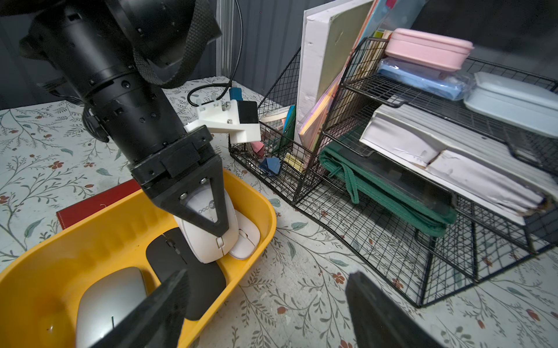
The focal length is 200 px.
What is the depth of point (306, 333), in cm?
22.1
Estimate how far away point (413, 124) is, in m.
0.217
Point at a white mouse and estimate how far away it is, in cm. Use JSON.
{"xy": [247, 244], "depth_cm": 26.3}
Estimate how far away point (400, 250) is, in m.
0.322
